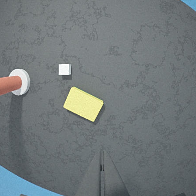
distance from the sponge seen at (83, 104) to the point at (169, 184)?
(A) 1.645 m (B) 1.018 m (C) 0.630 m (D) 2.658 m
(C) 0.630 m
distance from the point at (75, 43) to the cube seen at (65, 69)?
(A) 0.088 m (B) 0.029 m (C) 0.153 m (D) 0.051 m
(A) 0.088 m
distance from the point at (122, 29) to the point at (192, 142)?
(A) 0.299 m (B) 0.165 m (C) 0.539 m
(C) 0.539 m
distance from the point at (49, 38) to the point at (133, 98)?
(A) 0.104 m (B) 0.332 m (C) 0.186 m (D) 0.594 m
(B) 0.332 m
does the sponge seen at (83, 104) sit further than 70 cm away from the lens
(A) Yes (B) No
(B) No
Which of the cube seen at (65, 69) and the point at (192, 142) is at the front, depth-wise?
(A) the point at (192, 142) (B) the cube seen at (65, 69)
(B) the cube seen at (65, 69)
